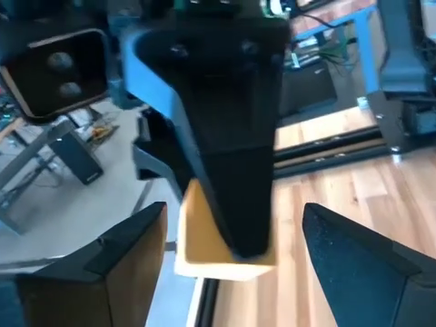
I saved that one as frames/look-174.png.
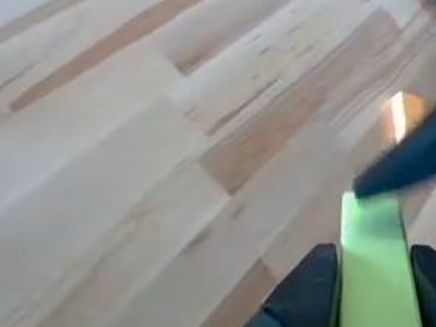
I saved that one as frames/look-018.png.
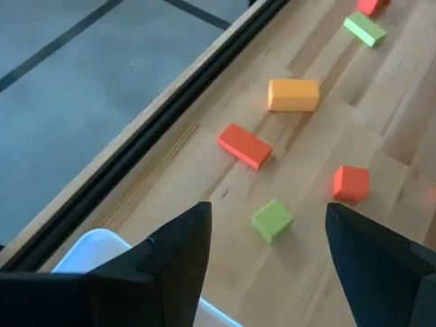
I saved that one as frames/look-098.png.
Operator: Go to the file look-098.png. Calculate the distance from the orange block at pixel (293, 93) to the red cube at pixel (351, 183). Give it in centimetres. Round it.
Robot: 13
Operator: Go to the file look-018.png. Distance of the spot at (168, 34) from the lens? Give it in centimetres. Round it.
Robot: 42
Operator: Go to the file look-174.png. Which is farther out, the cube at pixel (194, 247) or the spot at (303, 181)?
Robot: spot at (303, 181)
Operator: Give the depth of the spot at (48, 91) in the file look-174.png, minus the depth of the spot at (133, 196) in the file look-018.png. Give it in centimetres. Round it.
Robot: -22
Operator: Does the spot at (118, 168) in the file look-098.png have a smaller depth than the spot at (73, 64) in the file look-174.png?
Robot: no
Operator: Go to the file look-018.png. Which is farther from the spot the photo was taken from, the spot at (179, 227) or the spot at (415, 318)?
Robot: spot at (179, 227)
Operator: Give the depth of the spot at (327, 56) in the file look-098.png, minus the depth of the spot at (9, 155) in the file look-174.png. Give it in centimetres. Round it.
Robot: -290
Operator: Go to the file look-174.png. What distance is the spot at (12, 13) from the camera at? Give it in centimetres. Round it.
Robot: 11
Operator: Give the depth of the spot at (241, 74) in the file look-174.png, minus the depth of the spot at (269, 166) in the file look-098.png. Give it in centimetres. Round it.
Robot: -24
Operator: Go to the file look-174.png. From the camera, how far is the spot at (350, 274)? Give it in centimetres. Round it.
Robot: 8
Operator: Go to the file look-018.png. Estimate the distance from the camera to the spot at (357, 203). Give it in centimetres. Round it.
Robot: 12
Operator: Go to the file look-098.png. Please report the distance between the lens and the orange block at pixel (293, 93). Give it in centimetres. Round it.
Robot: 36
